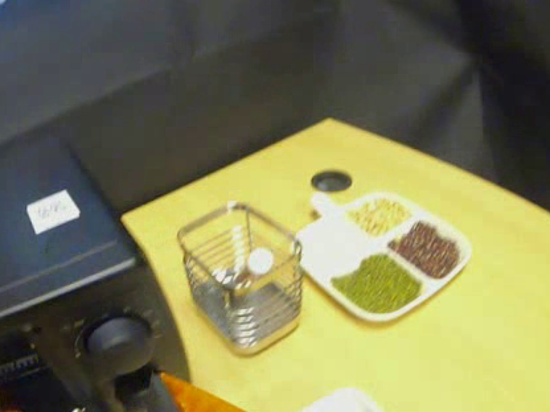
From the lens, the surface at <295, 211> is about 52 cm away.
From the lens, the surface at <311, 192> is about 55 cm away.
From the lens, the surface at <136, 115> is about 51 cm away.
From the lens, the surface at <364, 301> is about 38 cm away.
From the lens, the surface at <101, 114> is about 48 cm away.
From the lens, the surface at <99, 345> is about 19 cm away.
